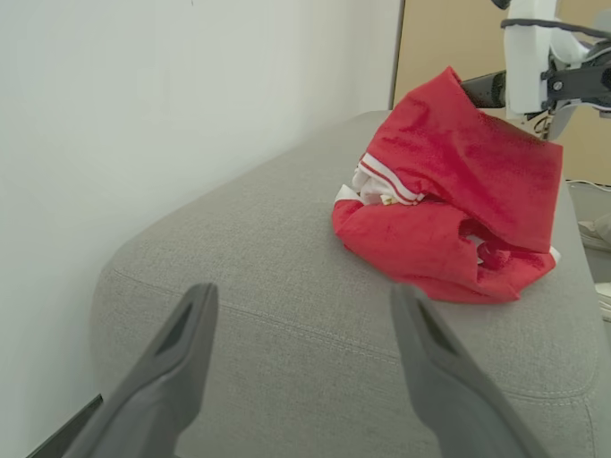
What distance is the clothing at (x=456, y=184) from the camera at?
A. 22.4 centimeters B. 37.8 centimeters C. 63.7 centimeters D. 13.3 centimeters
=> B.
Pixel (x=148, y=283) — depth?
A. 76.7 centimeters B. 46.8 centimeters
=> B.
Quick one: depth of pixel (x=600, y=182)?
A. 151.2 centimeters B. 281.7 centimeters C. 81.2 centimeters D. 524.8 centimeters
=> A.
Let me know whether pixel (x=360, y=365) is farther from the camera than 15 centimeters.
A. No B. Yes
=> B.
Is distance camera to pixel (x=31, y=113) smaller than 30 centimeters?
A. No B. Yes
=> A.
